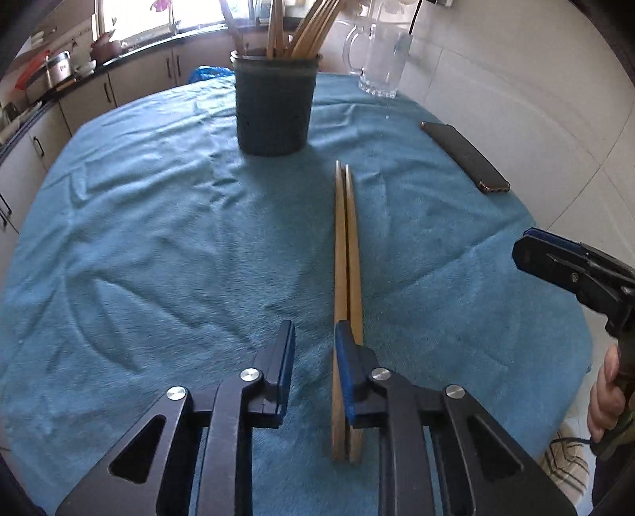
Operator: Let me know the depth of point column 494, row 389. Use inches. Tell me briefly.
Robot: In this image, the depth of point column 494, row 389 is roughly 4.9 inches.
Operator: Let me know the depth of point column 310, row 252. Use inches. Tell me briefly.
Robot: In this image, the depth of point column 310, row 252 is roughly 6.6 inches.
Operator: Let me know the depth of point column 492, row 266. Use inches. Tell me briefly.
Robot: In this image, the depth of point column 492, row 266 is roughly 7.3 inches.
